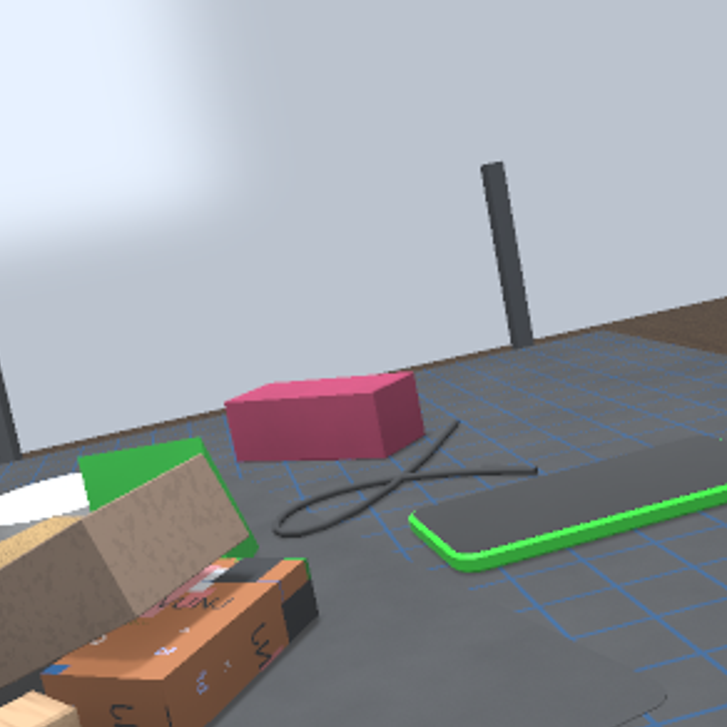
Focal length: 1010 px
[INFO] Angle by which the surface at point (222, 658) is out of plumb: 0 deg
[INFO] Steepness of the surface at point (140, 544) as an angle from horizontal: 68 deg
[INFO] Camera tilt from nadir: 81 deg
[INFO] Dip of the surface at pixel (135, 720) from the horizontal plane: 90 deg
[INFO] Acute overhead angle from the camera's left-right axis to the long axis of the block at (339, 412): 32 deg
